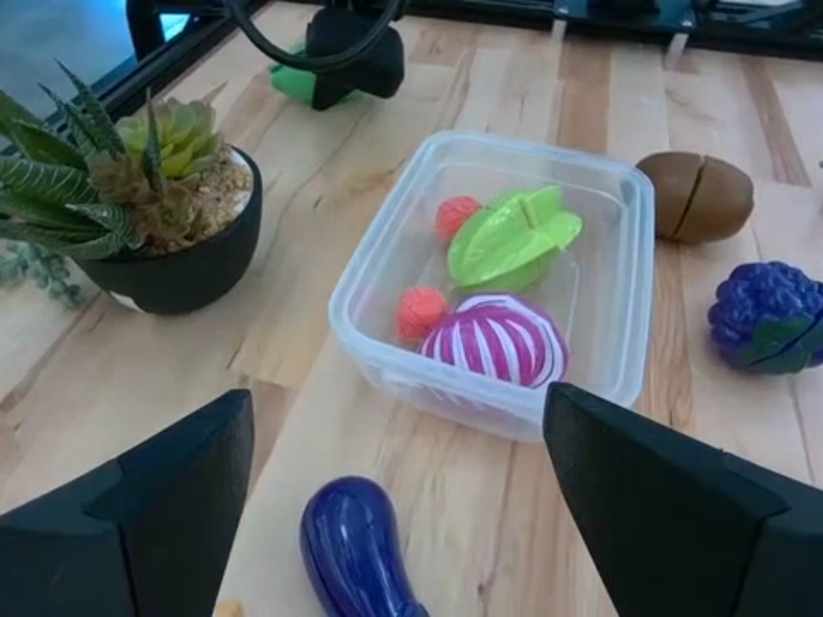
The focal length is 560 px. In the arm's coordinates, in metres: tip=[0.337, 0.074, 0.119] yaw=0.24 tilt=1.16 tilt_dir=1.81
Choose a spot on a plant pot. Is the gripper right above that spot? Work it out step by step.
Plant pot: pixel (177, 257)
Going straight down, the gripper lands at: (374, 596)
Offset right in the picture: about -0.085 m
Offset up in the picture: about 0.129 m
Picture right, in the arm's axes = (cos(yaw), sin(yaw)) = (cos(0.24), sin(0.24)) = (0.971, 0.238)
Picture up, in the arm's axes = (-sin(yaw), cos(yaw)) = (-0.238, 0.971)
Move = offset right * picture right + offset up * picture up = -0.085 * (0.971, 0.238) + 0.129 * (-0.238, 0.971) = (-0.113, 0.105) m
New position = tip + move = (0.337, 0.074) + (-0.113, 0.105) = (0.224, 0.179) m
Distance to move = sqrt((-0.113)^2 + 0.105^2) = 0.154 m
Lined up (within 0.02 m)? 0.154 >= 0.02, so no
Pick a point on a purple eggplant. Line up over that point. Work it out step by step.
Purple eggplant: pixel (357, 549)
Going straight down, the gripper lands at: (374, 596)
Offset right in the picture: about -0.006 m
Offset up in the picture: about 0.014 m
Picture right, in the arm's axes = (cos(yaw), sin(yaw)) = (cos(0.24), sin(0.24)) = (0.971, 0.238)
Picture up, in the arm's axes = (-sin(yaw), cos(yaw)) = (-0.238, 0.971)
Move = offset right * picture right + offset up * picture up = -0.006 * (0.971, 0.238) + 0.014 * (-0.238, 0.971) = (-0.009, 0.012) m
New position = tip + move = (0.337, 0.074) + (-0.009, 0.012) = (0.328, 0.086) m
Distance to move = sqrt((-0.009)^2 + 0.012^2) = 0.015 m
Lined up before moving (within 0.02 m)? 0.015 < 0.02, so yes
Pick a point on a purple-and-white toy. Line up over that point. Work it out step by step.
Purple-and-white toy: pixel (494, 340)
Going straight down, the gripper lands at: (374, 596)
Offset right in the picture: about 0.051 m
Offset up in the picture: about 0.090 m
Picture right, in the arm's axes = (cos(yaw), sin(yaw)) = (cos(0.24), sin(0.24)) = (0.971, 0.238)
Picture up, in the arm's axes = (-sin(yaw), cos(yaw)) = (-0.238, 0.971)
Move = offset right * picture right + offset up * picture up = 0.051 * (0.971, 0.238) + 0.090 * (-0.238, 0.971) = (0.028, 0.100) m
New position = tip + move = (0.337, 0.074) + (0.028, 0.100) = (0.365, 0.174) m
Distance to move = sqrt(0.028^2 + 0.100^2) = 0.104 m
Lined up before moving (within 0.02 m)? 0.104 >= 0.02, so no
